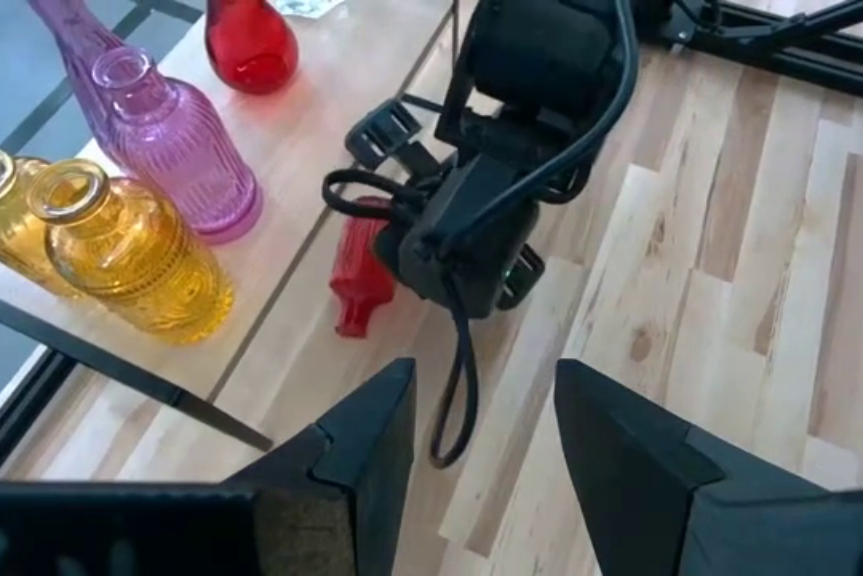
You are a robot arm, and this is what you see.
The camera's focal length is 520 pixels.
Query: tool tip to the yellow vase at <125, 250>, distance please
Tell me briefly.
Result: Approximately 21.8 cm.
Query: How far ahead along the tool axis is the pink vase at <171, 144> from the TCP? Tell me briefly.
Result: 19.6 cm.
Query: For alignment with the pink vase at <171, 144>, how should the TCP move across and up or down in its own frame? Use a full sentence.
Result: It's 16.1 cm to the left and 3.5 cm up in the gripper's frame.
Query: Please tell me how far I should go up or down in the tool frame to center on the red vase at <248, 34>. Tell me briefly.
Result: It's 10.5 cm up.
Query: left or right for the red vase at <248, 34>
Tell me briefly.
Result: The answer is left.
